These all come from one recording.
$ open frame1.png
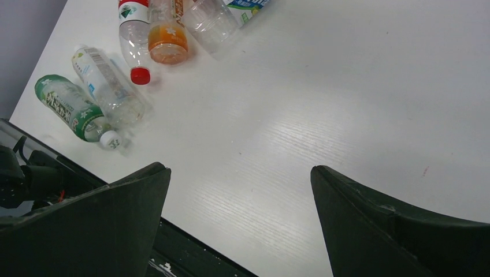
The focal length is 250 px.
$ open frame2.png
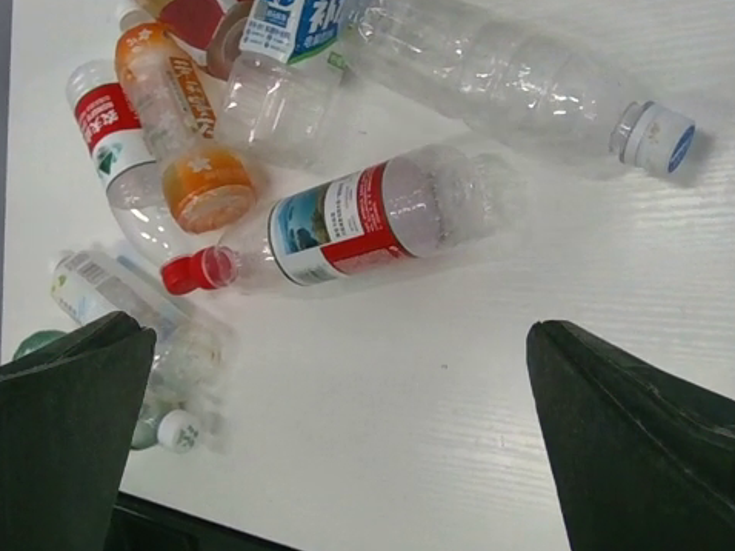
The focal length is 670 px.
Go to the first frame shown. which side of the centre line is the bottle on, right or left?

left

